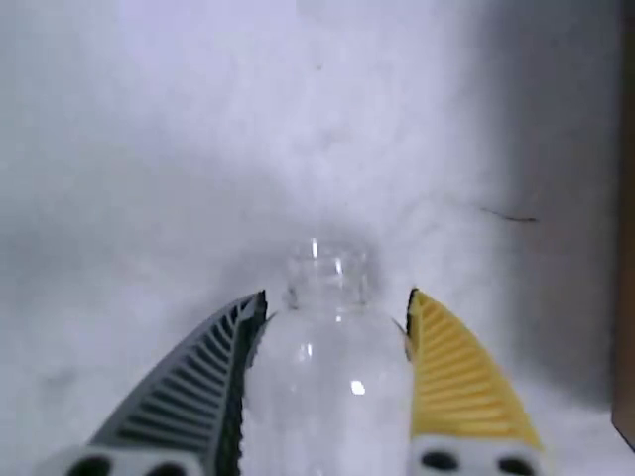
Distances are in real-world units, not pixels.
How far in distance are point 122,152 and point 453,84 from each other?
0.093 m

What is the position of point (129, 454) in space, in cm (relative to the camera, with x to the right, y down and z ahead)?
(-3.1, 3.6, 7.5)

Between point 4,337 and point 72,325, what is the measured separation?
2.2 centimetres

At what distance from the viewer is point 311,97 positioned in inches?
4.77

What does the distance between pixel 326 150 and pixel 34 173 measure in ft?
0.273

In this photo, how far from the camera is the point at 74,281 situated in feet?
0.446

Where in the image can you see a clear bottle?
(327, 386)

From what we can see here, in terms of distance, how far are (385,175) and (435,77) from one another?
29mm

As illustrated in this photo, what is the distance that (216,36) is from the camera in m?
0.117

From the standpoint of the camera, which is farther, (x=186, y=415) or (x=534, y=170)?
(x=534, y=170)

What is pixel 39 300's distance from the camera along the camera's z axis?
137 millimetres

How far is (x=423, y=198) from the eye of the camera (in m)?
0.128

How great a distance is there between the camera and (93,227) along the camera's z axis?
131mm

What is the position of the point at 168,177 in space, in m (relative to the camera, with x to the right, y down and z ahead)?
(-0.043, -0.018, 0.127)

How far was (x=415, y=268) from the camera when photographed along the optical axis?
5.27 inches

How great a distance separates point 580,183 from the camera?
127mm

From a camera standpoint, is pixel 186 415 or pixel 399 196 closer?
pixel 186 415

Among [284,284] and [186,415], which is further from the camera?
[284,284]
